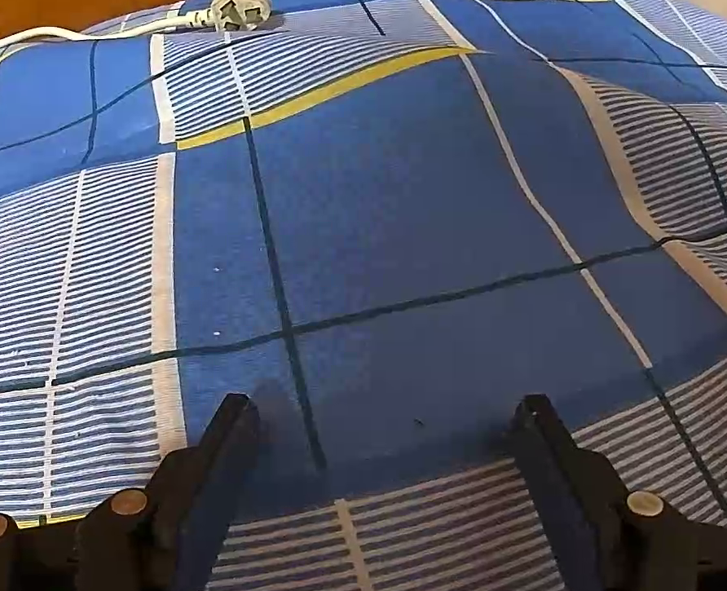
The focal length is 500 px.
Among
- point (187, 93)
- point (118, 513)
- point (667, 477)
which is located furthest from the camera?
point (187, 93)

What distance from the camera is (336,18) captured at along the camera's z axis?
27.4 cm

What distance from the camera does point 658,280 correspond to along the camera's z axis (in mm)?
144

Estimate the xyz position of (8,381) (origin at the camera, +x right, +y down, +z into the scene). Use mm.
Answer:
(-110, 28, 126)

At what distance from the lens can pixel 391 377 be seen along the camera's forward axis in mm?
128

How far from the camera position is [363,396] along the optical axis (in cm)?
12.4

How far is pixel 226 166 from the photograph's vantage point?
184 mm

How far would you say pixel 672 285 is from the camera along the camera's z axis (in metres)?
0.142

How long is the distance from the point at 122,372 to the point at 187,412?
2.5 cm

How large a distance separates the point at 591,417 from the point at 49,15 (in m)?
0.446

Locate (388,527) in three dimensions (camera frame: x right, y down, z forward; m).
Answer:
(0.005, 0.052, 0.103)

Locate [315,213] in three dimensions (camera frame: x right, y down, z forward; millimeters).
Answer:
(-16, -27, 166)

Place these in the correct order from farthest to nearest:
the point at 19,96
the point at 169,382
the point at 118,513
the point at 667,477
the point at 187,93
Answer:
the point at 19,96 → the point at 187,93 → the point at 169,382 → the point at 667,477 → the point at 118,513

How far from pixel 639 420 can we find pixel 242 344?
10.9 cm

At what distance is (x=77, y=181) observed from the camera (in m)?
0.182

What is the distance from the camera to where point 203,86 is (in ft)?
0.666

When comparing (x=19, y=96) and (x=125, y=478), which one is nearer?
(x=125, y=478)

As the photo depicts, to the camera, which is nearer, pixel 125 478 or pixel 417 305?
pixel 125 478

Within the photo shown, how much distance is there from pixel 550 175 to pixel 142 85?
0.188m

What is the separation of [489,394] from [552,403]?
0.056ft

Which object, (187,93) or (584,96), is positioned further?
(187,93)

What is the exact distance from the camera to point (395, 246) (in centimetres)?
15.5

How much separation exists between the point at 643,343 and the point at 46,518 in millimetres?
171
